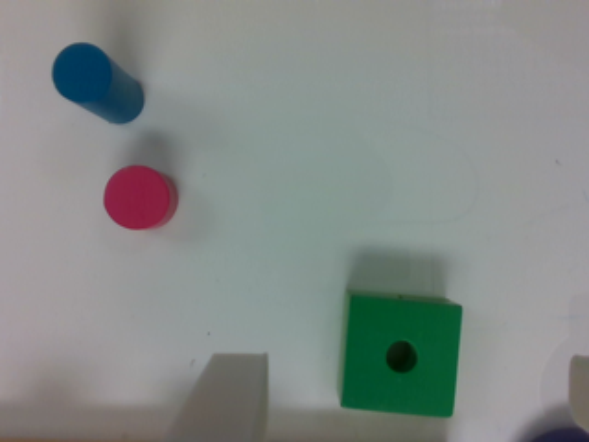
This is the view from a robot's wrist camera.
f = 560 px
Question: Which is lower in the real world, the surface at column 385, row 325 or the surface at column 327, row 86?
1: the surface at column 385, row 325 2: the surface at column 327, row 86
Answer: 2: the surface at column 327, row 86

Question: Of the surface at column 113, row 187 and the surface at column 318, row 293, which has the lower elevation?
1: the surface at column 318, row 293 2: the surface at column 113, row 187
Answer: 1: the surface at column 318, row 293

